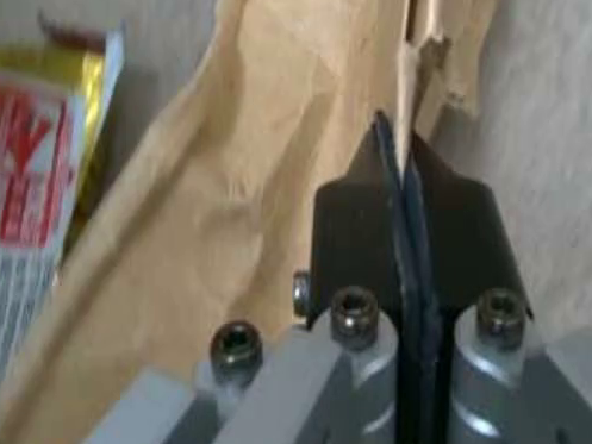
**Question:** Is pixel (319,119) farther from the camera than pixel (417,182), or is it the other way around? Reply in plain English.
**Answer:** When pixel (319,119) and pixel (417,182) are compared by camera distance, the farther is pixel (319,119).

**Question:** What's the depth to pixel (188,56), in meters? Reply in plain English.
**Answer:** The estimated depth of pixel (188,56) from the camera is 0.189 m.

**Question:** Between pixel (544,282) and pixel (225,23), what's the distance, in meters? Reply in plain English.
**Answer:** The segment joining pixel (544,282) and pixel (225,23) has a length of 0.110 m.

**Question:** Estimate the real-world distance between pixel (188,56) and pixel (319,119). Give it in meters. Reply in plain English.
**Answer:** The straight-line distance between pixel (188,56) and pixel (319,119) is 0.050 m.

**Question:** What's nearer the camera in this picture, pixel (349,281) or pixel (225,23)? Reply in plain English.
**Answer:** Of pixel (349,281) and pixel (225,23), nearest the camera position is pixel (349,281).

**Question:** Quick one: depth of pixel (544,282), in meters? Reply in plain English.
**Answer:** The distance from the camera to pixel (544,282) is 0.152 m.

